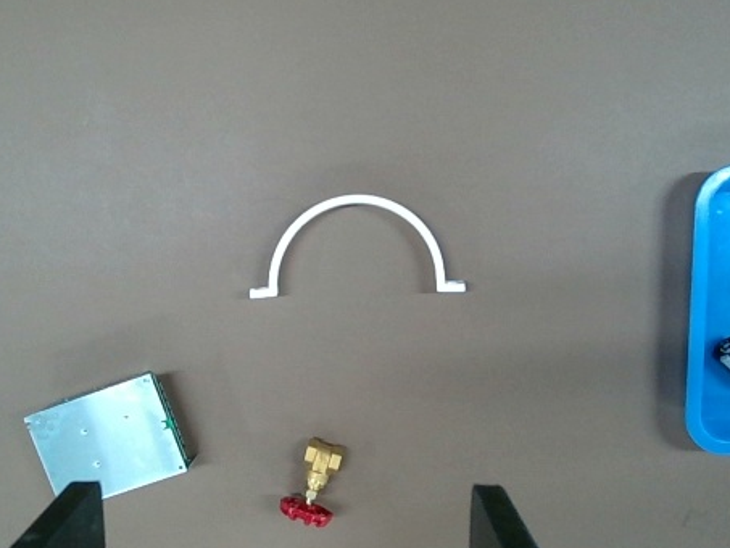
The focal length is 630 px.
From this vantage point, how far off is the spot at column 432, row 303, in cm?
60.1 cm
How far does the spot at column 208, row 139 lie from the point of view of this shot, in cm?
58.3 cm
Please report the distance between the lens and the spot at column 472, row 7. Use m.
0.582 m
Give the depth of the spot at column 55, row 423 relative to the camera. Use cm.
56.2 cm
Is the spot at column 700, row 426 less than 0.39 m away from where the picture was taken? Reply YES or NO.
NO
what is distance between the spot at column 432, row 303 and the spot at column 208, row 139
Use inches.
10.4 in
